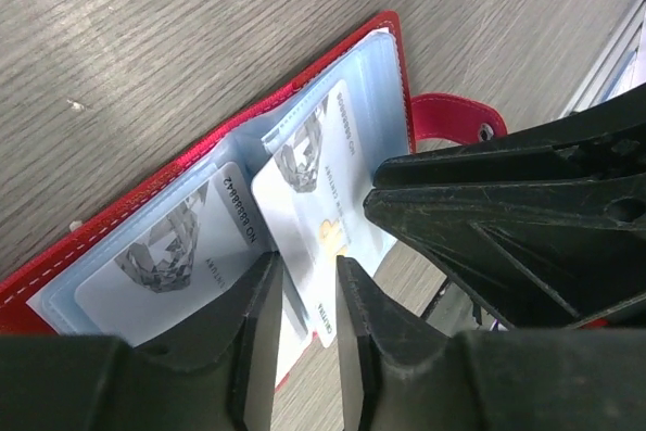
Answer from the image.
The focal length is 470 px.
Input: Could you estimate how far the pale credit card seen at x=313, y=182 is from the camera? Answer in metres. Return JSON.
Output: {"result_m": 0.152}
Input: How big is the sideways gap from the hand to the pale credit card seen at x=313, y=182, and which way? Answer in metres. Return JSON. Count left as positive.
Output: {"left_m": -0.003}
